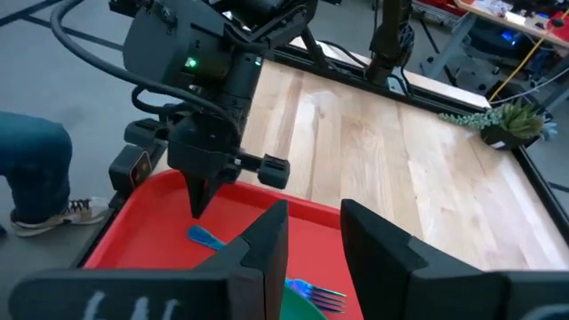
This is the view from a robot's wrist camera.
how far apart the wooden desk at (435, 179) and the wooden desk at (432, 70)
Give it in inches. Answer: 107.8 inches
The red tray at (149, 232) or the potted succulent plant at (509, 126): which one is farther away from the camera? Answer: The potted succulent plant
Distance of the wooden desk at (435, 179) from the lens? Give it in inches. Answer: 21.3 inches
